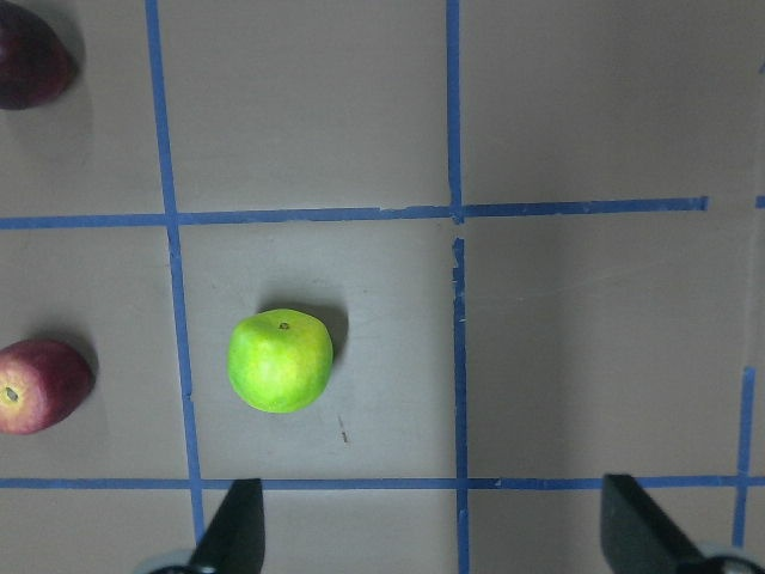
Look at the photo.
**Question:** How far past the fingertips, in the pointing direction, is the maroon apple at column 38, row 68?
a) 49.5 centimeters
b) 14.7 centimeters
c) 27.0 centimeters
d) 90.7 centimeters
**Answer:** c

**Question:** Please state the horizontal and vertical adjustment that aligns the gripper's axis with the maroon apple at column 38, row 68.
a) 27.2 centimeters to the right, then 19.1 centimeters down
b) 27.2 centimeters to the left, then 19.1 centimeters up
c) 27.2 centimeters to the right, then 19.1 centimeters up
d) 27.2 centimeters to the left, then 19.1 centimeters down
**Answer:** b

